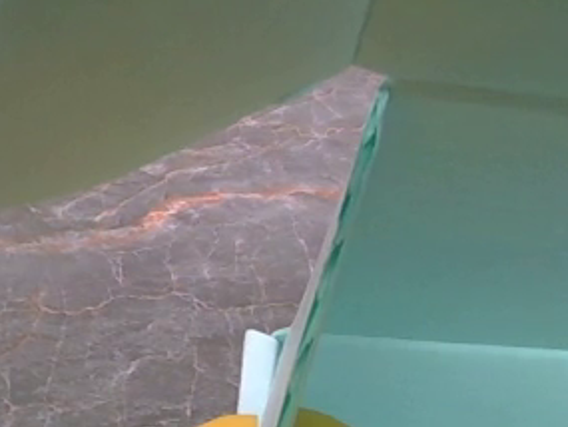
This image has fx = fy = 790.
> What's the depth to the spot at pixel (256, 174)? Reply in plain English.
The distance between the lens and the spot at pixel (256, 174) is 27.4 cm.
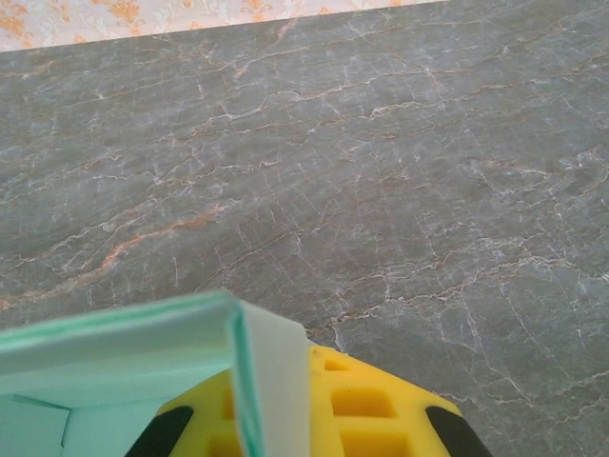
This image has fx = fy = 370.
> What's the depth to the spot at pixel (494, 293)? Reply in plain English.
The distance between the lens and the spot at pixel (494, 293) is 19.9 cm.
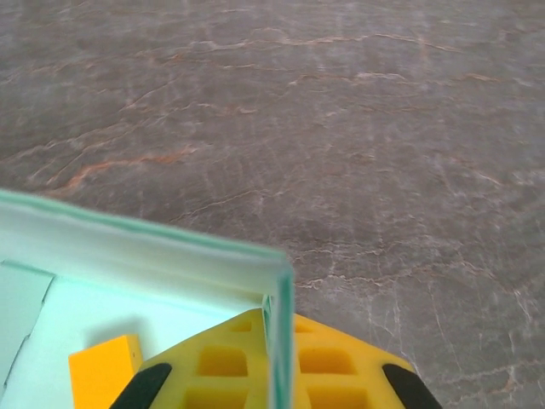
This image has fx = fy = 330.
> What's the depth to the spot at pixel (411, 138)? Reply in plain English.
The distance between the lens and the spot at pixel (411, 138) is 23.9 cm.
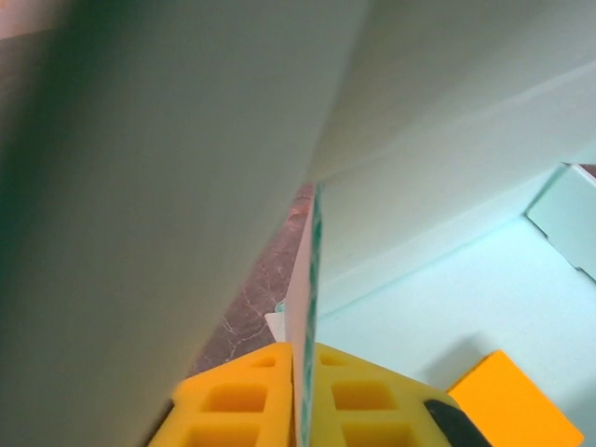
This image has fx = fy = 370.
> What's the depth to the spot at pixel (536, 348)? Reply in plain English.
The distance between the lens and the spot at pixel (536, 348) is 15.9 cm.
